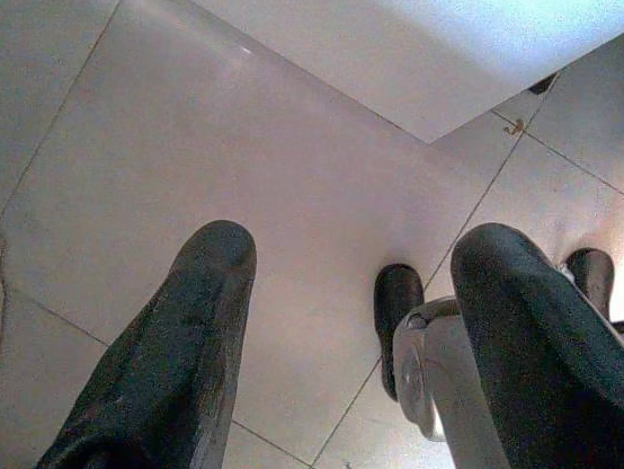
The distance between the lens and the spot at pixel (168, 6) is 0.64 meters.
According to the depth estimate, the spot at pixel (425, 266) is 0.63 meters from the camera.
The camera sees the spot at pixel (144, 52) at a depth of 0.65 meters.
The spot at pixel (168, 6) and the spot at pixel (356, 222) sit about 0.40 meters from each other.
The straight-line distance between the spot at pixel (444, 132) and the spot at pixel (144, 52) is 0.43 meters.
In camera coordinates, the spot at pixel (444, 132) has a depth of 0.53 meters.
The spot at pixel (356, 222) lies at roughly 0.63 meters from the camera.
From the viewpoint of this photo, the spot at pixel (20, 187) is 0.67 meters away.
